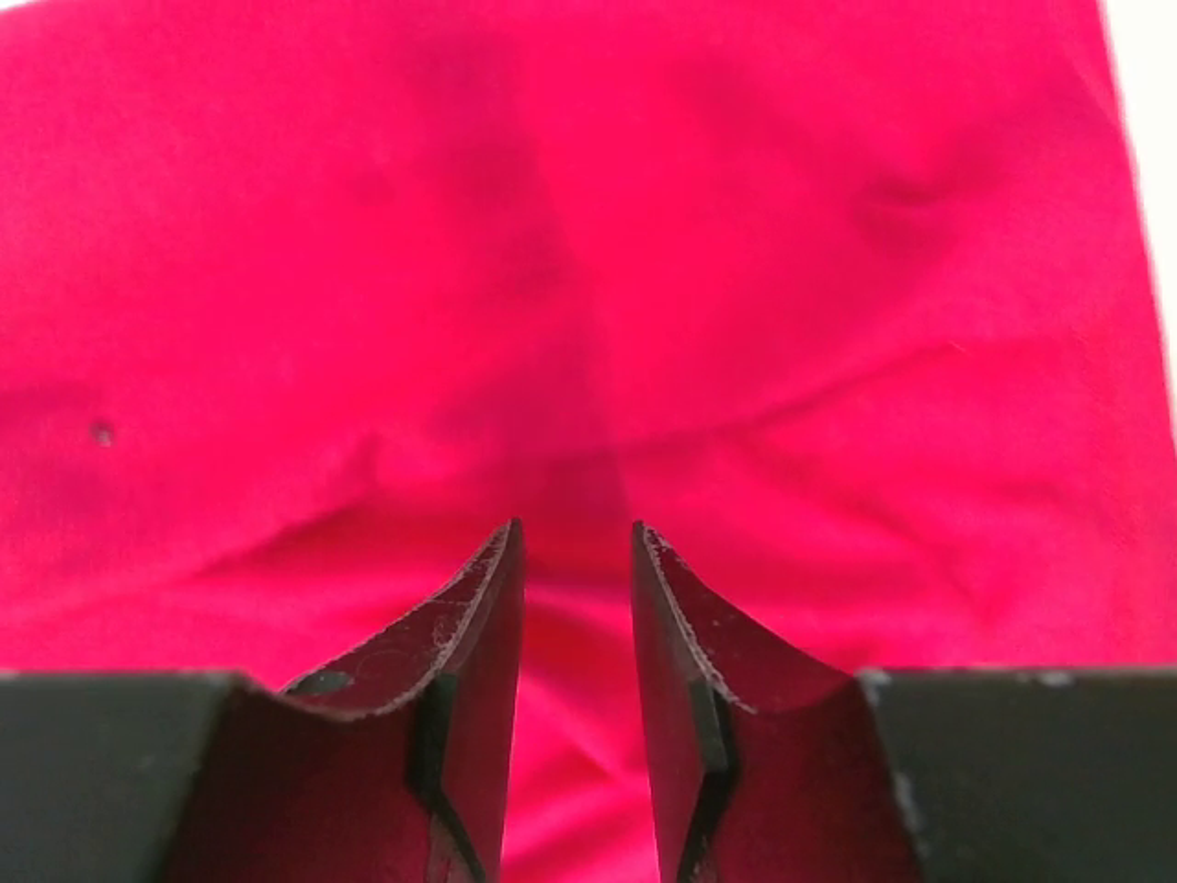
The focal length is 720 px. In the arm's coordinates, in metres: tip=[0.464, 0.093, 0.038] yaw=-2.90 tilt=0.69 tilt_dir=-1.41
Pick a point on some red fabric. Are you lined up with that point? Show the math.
Red fabric: pixel (374, 280)
Where the gripper would land if lowered vertically: (572, 524)
Gap right in the picture ~ -0.041 m
Gap up in the picture ~ 0.054 m
Picture right, in the arm's axes = (cos(yaw), sin(yaw)) = (cos(-2.90), sin(-2.90)) = (-0.971, -0.239)
Picture up, in the arm's axes = (-sin(yaw), cos(yaw)) = (0.239, -0.971)
Move = gap right * picture right + gap up * picture up = -0.041 * (-0.971, -0.239) + 0.054 * (0.239, -0.971) = (0.053, -0.043) m
Goal = tip + move = (0.464, 0.093) + (0.053, -0.043) = (0.517, 0.050) m
Distance to move = sqrt(0.053**2 + (-0.043)**2) = 0.068 m
Lined up (within 0.02 m)? 0.068 >= 0.02, so no
